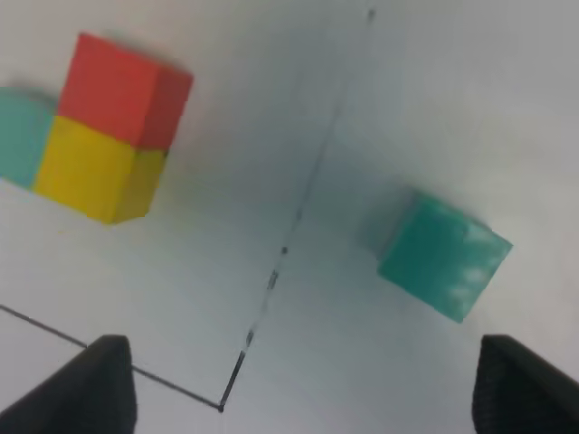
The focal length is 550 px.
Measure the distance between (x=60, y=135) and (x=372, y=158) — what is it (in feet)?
0.494

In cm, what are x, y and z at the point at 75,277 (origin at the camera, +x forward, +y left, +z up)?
(30.3, 11.6, -3.4)

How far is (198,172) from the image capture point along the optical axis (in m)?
0.279

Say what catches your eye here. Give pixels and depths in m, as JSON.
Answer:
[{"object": "template", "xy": [154, 372], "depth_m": 0.303}]

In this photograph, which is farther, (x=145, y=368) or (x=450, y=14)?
(x=145, y=368)

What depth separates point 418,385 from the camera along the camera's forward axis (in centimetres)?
27.2

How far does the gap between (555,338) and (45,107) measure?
10.43 inches

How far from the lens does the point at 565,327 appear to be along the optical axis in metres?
0.253

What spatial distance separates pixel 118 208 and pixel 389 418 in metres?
0.170

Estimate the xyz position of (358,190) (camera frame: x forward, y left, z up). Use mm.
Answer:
(262, -33, 12)

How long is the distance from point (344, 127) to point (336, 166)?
0.062 ft

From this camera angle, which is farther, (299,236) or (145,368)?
(145,368)

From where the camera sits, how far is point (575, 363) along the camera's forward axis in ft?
0.836

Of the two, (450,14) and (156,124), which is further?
(156,124)

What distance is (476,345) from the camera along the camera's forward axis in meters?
0.263

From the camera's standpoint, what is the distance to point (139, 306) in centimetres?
29.8

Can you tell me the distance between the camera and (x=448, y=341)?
0.871 ft

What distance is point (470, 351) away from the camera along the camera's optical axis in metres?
0.264
